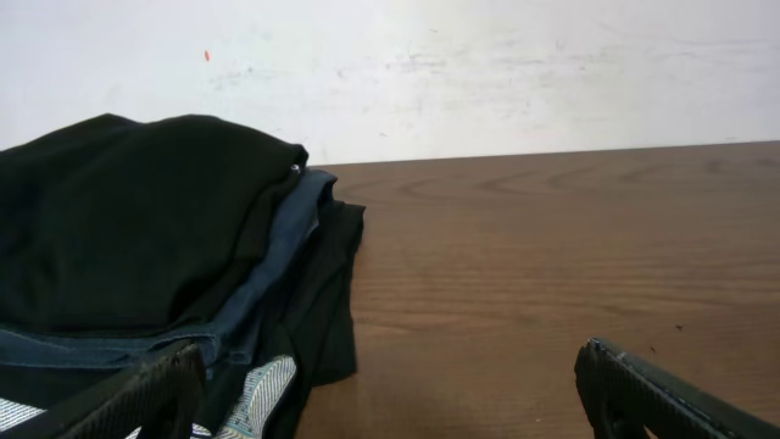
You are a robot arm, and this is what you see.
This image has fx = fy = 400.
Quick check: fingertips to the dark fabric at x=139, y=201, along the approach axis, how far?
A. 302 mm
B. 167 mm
B.
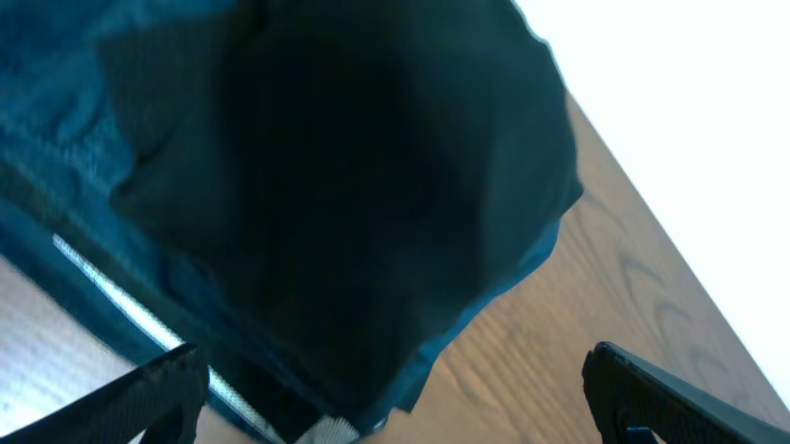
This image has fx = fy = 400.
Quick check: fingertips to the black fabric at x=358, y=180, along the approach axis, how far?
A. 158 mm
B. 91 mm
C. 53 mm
B.
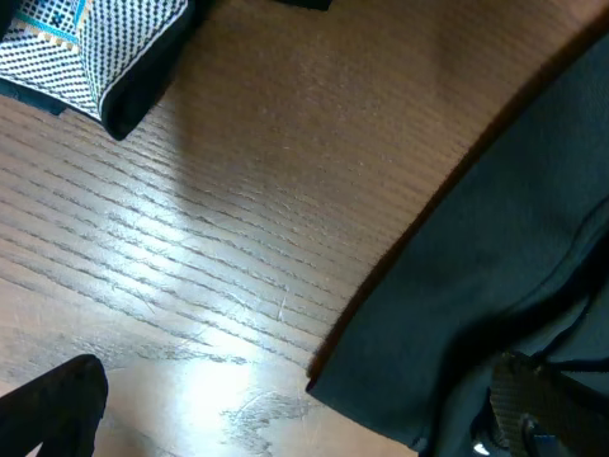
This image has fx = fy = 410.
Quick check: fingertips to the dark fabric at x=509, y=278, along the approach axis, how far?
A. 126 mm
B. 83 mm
B.
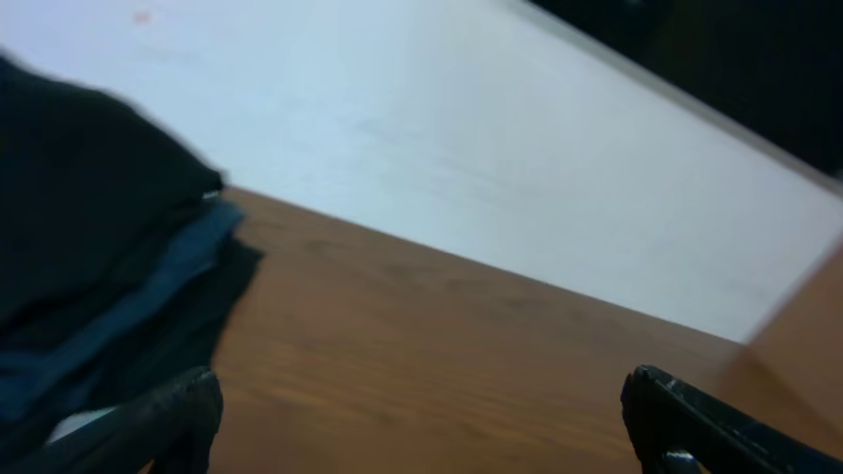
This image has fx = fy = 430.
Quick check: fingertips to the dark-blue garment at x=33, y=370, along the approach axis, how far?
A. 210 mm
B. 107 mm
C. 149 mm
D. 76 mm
D.
